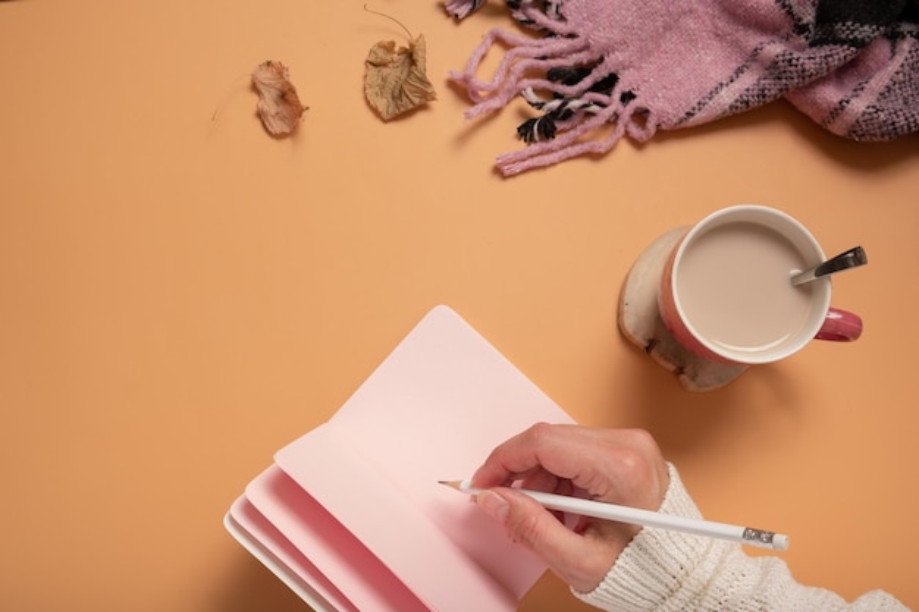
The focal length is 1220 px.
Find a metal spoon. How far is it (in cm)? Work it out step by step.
Pixel: (831, 266)
Endpoints: (792, 281), (865, 254)
Size in pixels = sqrt((865 - 792)^2 + (281 - 254)^2) = 78 px
Physical size: about 4.2 cm
Distance = focal length * physical size / size in pixels = 1220 * 4.2 / 78 = 65.7 cm
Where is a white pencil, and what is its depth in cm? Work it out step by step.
Pixel: (643, 518)
Endpoints: (441, 480), (787, 542)
Size in pixels = sqrt((787 - 441)^2 + (542 - 480)^2) = 352 px
Physical size: about 17.3 cm
Distance = focal length * physical size / size in pixels = 1220 * 17.3 / 352 = 60.0 cm
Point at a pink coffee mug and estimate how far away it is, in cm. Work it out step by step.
Pixel: (749, 289)
Endpoints: (665, 267), (861, 319)
Size in pixels = sqrt((861 - 665)^2 + (319 - 267)^2) = 203 px
Physical size: about 11.6 cm
Distance = focal length * physical size / size in pixels = 1220 * 11.6 / 203 = 69.7 cm
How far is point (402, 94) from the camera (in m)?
0.766
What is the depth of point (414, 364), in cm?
74.9
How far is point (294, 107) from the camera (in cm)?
76.5
